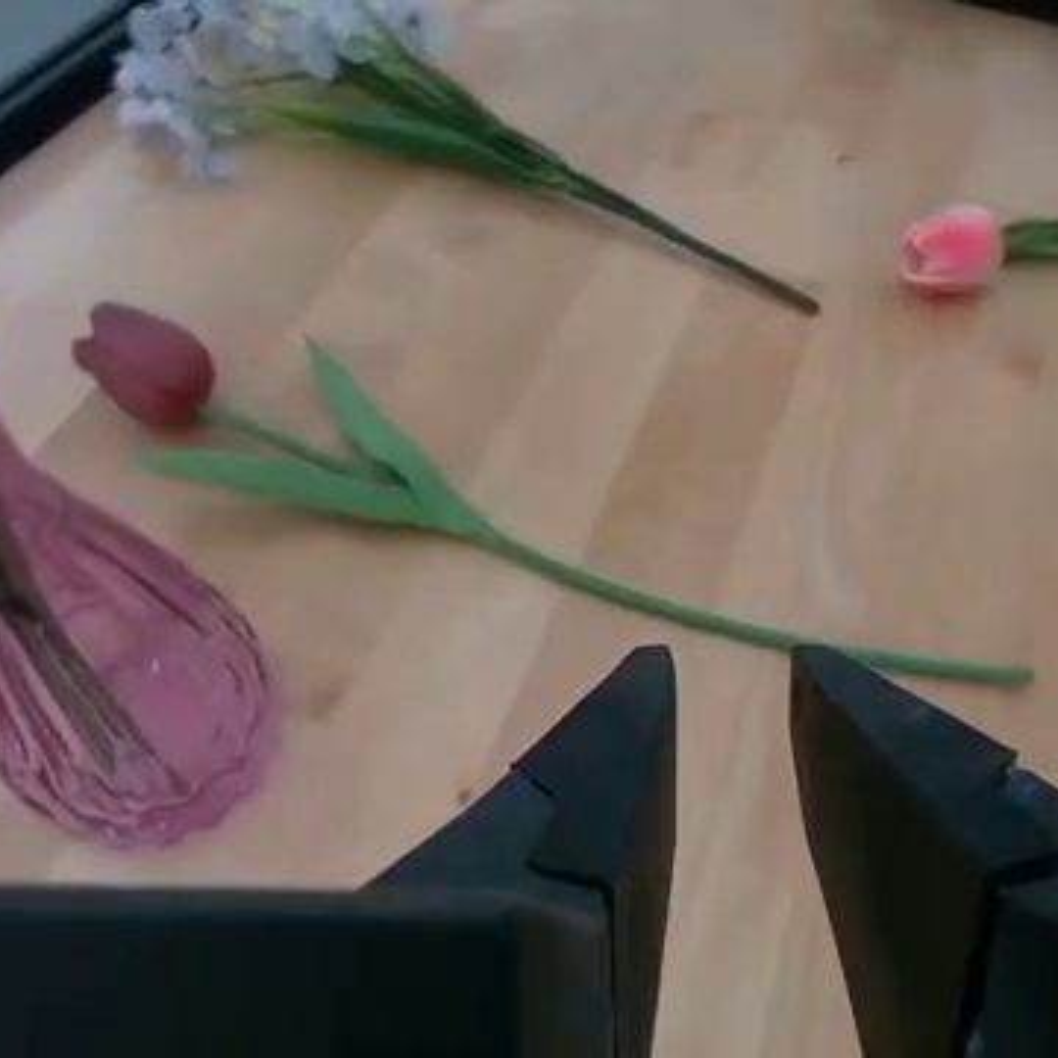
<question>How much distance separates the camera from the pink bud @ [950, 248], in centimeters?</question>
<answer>40.0 cm</answer>
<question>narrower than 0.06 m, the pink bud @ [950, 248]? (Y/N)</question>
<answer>Y</answer>
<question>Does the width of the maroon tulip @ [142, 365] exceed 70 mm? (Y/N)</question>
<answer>N</answer>
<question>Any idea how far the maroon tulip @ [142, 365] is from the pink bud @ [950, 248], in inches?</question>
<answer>12.5 in</answer>
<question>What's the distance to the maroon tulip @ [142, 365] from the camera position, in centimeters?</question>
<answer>32.4 cm</answer>
